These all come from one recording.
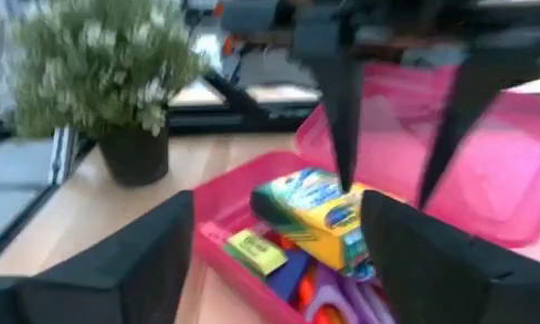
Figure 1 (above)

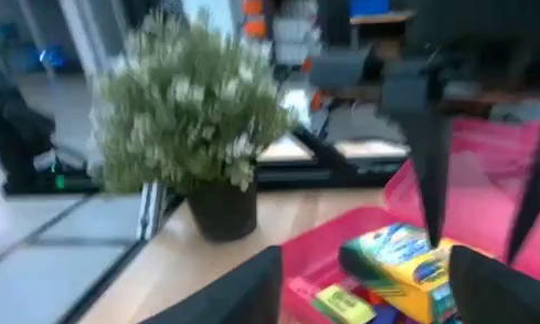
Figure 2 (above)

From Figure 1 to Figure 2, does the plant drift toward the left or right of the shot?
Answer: right
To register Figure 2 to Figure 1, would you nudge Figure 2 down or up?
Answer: up
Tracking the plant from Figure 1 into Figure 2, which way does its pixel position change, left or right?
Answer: right
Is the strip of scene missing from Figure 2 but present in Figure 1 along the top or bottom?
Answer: bottom
